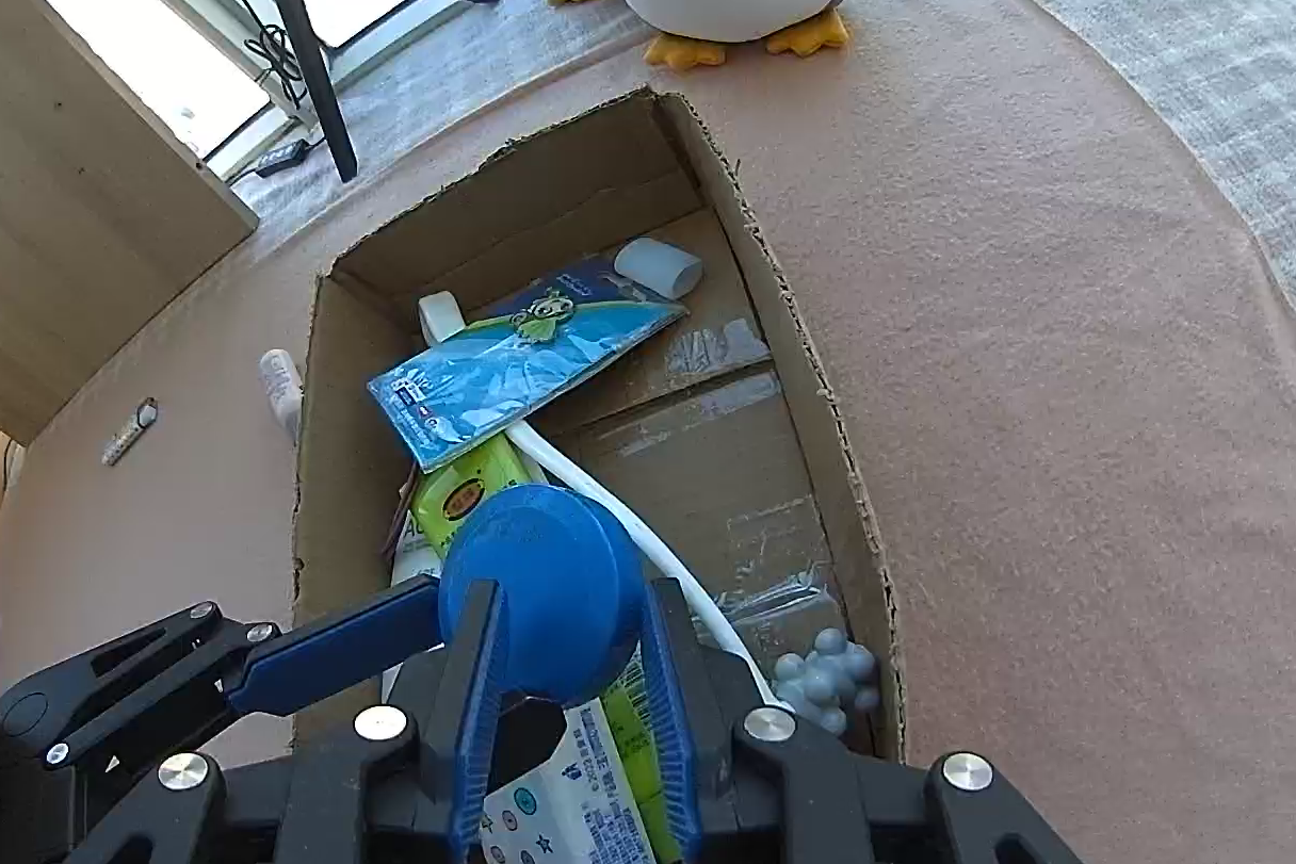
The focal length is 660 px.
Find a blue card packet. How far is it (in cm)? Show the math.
Pixel: (550, 337)
Edge pixels: (396, 429), (634, 283)
Apparent span = √((634 − 396)² + (429 − 283)²) = 279 px
Actual span ≈ 10.5 cm
Distance = focal length × actual span / apparent span = 660 × 10.5 / 279 = 24.8 cm
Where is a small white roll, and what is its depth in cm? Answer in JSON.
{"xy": [657, 264], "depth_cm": 23.6}
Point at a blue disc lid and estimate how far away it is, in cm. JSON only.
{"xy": [562, 563], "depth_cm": 12.3}
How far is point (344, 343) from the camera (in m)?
0.266
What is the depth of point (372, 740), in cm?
7.6
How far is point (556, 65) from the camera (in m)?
0.365
